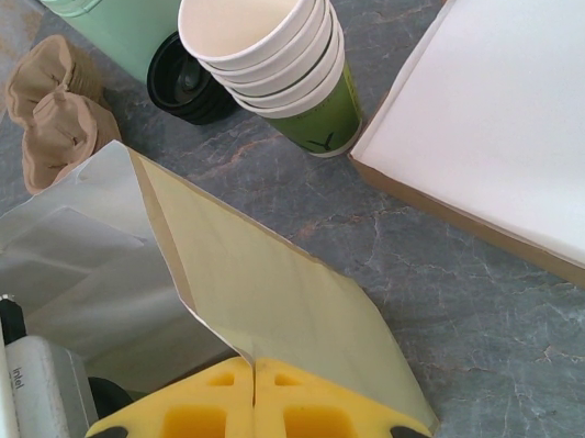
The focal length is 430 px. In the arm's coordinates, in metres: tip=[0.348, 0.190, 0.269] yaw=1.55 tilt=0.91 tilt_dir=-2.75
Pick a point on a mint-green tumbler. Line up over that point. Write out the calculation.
Mint-green tumbler: pixel (124, 7)
Going straight down, the gripper lands at: (418, 376)
Offset right in the image ≈ -0.209 m
Offset up in the image ≈ 0.328 m
Image right, in the arm's axes = (cos(yaw), sin(yaw)) = (cos(1.55), sin(1.55)) = (0.021, 1.000)
Image up, in the arm's axes = (-sin(yaw), cos(yaw)) = (-1.000, 0.021)
Move = offset right · image right + offset up · image up = -0.209 · (0.021, 1.000) + 0.328 · (-1.000, 0.021) = (-0.332, -0.202) m
Target = tip + move = (0.348, 0.190) + (-0.332, -0.202) = (0.016, -0.012) m
Length of the move = √((-0.332)² + (-0.202)²) = 0.389 m
Lined up already (within 0.02 m)? 0.389 ≥ 0.02, so no
